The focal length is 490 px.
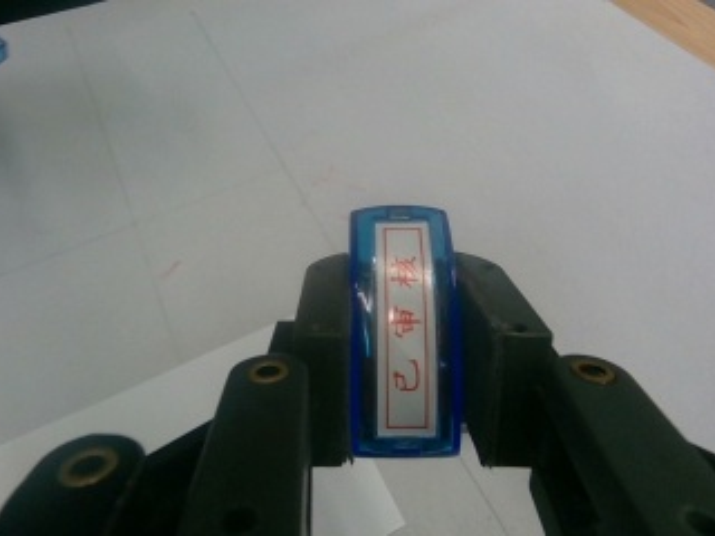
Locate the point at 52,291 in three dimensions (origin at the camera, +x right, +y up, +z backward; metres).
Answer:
(-0.158, -0.012, -0.250)

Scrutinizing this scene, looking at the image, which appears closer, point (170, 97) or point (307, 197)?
point (307, 197)

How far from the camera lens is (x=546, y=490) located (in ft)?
0.233

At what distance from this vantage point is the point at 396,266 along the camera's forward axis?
9.3 cm

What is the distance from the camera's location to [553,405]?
69 millimetres

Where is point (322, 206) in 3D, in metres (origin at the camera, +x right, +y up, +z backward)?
(-0.020, 0.035, -0.277)

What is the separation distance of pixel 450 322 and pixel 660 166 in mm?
267

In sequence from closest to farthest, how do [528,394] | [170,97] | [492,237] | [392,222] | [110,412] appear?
[528,394] < [392,222] < [110,412] < [492,237] < [170,97]

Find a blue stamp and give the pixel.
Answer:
[405,336]

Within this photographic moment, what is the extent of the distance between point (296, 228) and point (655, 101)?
0.254 meters

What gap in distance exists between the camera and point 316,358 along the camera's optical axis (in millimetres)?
76

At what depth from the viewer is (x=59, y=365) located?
0.228 metres

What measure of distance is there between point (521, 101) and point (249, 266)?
21.0 centimetres

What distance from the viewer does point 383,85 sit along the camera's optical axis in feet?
1.092

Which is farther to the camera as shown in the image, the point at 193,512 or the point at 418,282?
the point at 418,282

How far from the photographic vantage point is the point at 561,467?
6.7 centimetres

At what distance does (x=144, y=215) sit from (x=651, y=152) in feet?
0.998

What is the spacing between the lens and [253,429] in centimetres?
5.9
